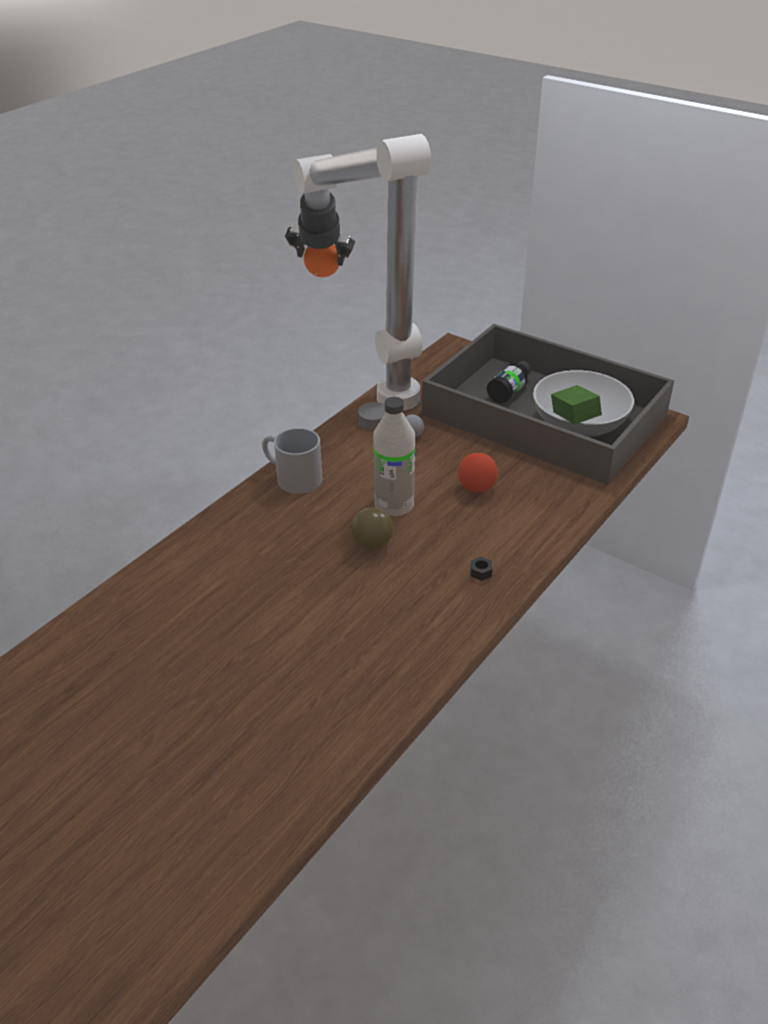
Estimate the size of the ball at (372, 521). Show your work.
Real size ≈ 6.5 cm
Opposite edges: (372, 507), (372, 549)
Size in pixels = 549 - 507 = 42 px
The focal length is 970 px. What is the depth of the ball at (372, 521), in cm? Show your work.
Depth = focal length · real size / size in pixels = 970 · 6.5 / 42 = 150.1 cm
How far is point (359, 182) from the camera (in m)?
4.652
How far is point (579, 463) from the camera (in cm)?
165.9
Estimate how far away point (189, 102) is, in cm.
563.7
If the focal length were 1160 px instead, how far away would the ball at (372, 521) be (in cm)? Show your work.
Depth = focal length · real size / size in pixels = 1160 · 6.5 / 42 = 179.5 cm
